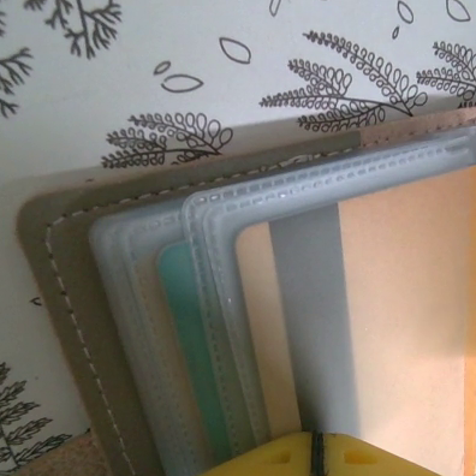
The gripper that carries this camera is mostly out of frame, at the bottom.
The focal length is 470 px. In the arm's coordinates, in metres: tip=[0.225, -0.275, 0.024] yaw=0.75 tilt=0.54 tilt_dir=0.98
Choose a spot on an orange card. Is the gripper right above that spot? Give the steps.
Orange card: at (411, 309)
Going straight down, the gripper lands at: (288, 425)
Offset right in the image ~ 0.025 m
Offset up in the image ~ 0.026 m
Image right, in the arm's axes = (cos(yaw), sin(yaw)) = (cos(0.75), sin(0.75)) = (0.732, 0.682)
Image up, in the arm's axes = (-sin(yaw), cos(yaw)) = (-0.682, 0.732)
Move = offset right * image right + offset up * image up = 0.025 * (0.732, 0.682) + 0.026 * (-0.682, 0.732) = (0.001, 0.036) m
Target = tip + move = (0.225, -0.275) + (0.001, 0.036) = (0.226, -0.239) m
Length of the move = sqrt(0.001**2 + 0.036**2) = 0.036 m
Lined up (within 0.02 m)? 0.036 >= 0.02, so no
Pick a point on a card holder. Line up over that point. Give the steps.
Card holder: at (64, 298)
Going straight down, the gripper lands at: (288, 425)
Offset right in the image ~ -0.038 m
Offset up in the image ~ 0.038 m
Image right, in the arm's axes = (cos(yaw), sin(yaw)) = (cos(0.75), sin(0.75)) = (0.732, 0.682)
Image up, in the arm's axes = (-sin(yaw), cos(yaw)) = (-0.682, 0.732)
Move = offset right * image right + offset up * image up = -0.038 * (0.732, 0.682) + 0.038 * (-0.682, 0.732) = (-0.054, 0.002) m
Target = tip + move = (0.225, -0.275) + (-0.054, 0.002) = (0.171, -0.273) m
Length of the move = sqrt((-0.054)**2 + 0.002**2) = 0.054 m
Lined up already (within 0.02 m)? 0.054 >= 0.02, so no
